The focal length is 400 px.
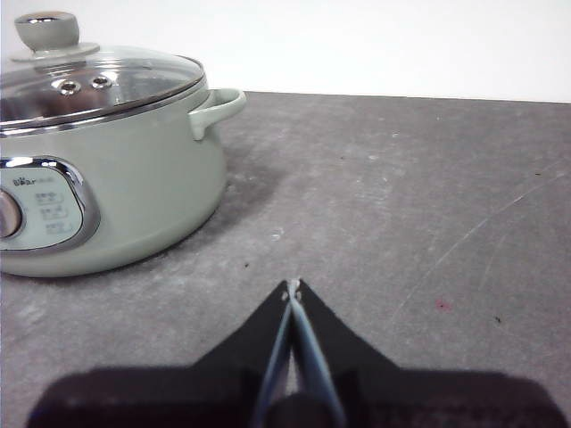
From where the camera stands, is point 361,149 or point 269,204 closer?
point 269,204

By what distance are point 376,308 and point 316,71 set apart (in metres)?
0.576

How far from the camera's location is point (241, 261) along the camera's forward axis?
35.1cm

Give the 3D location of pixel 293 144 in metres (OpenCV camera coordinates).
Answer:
(0.001, -0.097, 0.573)

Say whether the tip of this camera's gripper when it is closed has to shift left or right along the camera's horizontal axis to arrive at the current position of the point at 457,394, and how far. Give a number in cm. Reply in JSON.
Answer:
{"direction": "right", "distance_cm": 2.2}

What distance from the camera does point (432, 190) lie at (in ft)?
1.440

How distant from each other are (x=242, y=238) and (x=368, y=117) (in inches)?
14.34

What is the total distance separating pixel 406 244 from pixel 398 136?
0.258 metres

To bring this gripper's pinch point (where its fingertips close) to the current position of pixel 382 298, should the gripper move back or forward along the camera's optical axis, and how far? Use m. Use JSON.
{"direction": "forward", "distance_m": 0.171}

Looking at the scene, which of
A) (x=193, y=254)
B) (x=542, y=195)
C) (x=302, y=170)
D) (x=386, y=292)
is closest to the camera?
(x=386, y=292)

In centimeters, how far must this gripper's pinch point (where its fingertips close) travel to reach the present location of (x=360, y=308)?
17.7

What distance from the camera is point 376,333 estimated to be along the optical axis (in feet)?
0.907

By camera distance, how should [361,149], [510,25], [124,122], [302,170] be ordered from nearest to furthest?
[124,122] < [302,170] < [361,149] < [510,25]

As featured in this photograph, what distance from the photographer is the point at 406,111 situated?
0.660 meters

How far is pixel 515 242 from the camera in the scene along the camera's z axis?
35.3 centimetres

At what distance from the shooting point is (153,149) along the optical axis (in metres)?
0.307

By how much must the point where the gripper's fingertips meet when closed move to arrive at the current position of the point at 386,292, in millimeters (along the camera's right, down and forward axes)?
(72, 36, 175)

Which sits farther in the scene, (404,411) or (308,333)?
(308,333)

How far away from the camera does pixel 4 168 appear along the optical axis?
26.4cm

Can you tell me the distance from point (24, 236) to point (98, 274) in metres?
0.075

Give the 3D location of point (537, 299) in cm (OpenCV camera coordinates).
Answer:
(17.9, 6.3, 29.5)

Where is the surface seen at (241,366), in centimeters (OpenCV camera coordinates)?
(-1.0, 3.0, 7.8)

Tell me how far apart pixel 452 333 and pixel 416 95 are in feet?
1.813

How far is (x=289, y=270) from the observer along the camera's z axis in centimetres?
33.8

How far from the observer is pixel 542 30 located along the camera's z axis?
617 mm

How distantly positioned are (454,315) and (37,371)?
286 mm
